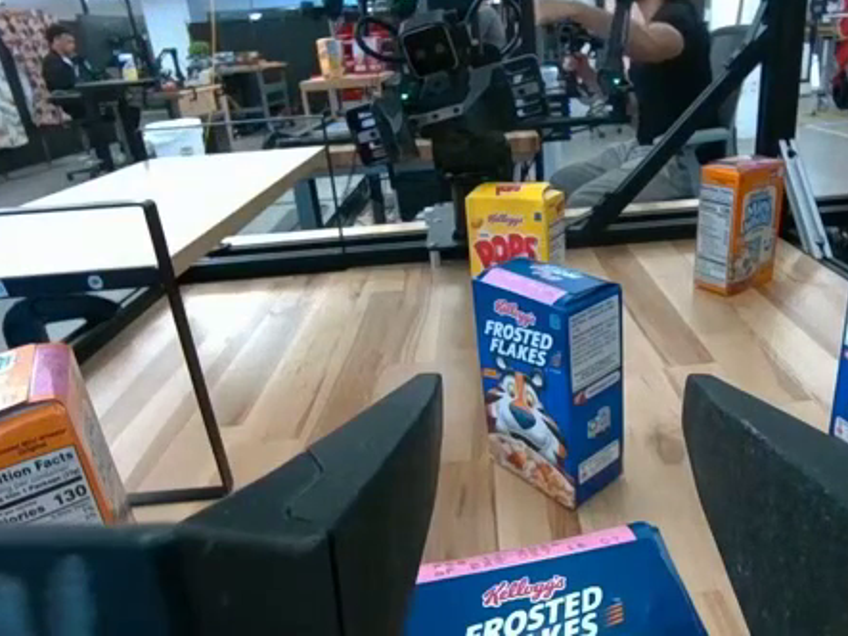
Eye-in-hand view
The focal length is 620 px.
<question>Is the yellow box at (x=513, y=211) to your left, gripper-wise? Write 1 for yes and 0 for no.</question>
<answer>1</answer>
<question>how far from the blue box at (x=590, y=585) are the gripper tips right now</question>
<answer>5.3 centimeters</answer>
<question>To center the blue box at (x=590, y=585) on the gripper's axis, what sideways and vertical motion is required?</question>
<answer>right by 0.6 centimeters, down by 5.2 centimeters</answer>
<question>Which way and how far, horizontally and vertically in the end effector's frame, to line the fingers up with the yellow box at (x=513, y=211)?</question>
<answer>left by 1.3 centimeters, down by 4.4 centimeters</answer>
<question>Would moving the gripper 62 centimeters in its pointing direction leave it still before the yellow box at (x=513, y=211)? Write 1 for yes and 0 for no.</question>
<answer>0</answer>
